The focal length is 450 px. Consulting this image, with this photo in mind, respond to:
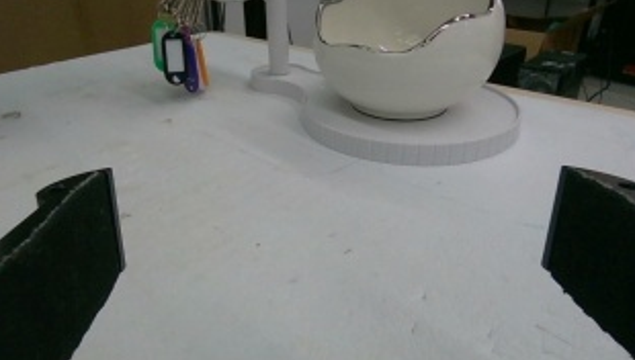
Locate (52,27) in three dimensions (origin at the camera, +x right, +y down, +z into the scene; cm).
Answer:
(-102.4, -58.9, 161.8)

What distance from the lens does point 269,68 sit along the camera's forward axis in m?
0.440

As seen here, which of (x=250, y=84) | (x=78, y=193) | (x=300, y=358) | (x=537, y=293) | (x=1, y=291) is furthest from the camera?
(x=250, y=84)

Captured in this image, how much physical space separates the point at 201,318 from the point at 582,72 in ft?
6.605

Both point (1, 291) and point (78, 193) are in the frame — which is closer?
point (1, 291)

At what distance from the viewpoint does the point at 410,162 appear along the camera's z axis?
0.968ft

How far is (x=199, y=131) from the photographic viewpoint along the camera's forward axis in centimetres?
35.1

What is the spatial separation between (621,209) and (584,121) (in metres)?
0.328

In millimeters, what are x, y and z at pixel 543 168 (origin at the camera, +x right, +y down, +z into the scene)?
(143, -7, 293)

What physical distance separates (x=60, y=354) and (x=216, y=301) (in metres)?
0.124

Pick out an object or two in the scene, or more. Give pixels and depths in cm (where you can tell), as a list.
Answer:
- bowl (408, 39)
- key tags (181, 54): 38.4 cm

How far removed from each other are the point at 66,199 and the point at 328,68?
0.264 metres

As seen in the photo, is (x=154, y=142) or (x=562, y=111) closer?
(x=154, y=142)

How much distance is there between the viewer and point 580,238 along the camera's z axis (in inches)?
3.43

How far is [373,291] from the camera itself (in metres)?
0.195

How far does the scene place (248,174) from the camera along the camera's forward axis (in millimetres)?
288

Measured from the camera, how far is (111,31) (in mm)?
1780

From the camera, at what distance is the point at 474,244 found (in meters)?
0.224
